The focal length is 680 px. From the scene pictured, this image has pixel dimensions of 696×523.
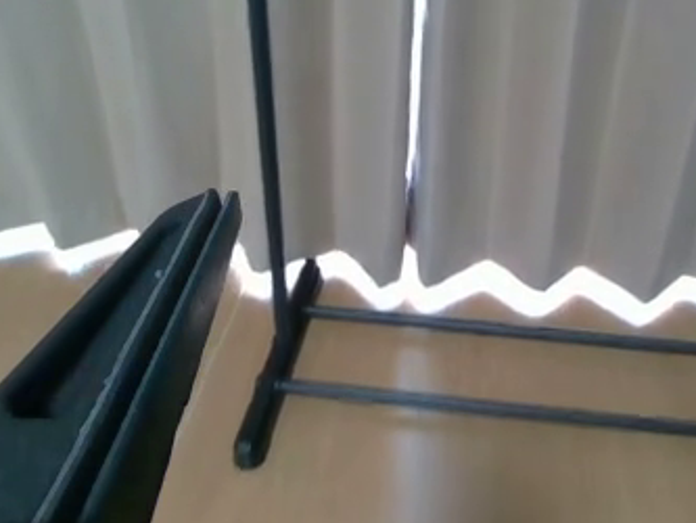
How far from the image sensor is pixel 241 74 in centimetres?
96.6

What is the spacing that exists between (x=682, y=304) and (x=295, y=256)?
661 mm

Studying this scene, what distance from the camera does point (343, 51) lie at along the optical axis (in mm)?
963

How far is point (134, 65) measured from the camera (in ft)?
3.308

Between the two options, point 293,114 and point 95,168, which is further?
point 95,168

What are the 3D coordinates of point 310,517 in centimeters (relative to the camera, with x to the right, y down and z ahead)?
(-4.3, 30.9, 84.9)

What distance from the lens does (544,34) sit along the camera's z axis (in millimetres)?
864

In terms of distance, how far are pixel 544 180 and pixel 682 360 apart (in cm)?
35.5

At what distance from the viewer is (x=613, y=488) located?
85.2 centimetres

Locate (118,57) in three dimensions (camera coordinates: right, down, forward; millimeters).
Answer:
(-324, -292, 1013)

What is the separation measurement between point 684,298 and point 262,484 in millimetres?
741

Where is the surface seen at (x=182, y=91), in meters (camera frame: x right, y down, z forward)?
(-0.237, -0.250, 1.029)

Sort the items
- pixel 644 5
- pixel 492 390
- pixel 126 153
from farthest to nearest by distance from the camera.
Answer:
pixel 126 153
pixel 492 390
pixel 644 5

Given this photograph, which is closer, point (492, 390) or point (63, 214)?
point (492, 390)

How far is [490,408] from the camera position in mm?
946

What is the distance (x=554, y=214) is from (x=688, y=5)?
0.346 meters

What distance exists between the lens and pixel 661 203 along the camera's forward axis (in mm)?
966

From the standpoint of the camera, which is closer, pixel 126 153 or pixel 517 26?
pixel 517 26

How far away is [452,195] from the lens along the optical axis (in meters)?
1.040

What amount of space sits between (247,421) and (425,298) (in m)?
0.365

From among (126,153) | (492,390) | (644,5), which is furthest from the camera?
(126,153)

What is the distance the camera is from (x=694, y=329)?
1.062 m

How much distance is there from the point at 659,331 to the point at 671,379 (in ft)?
0.344
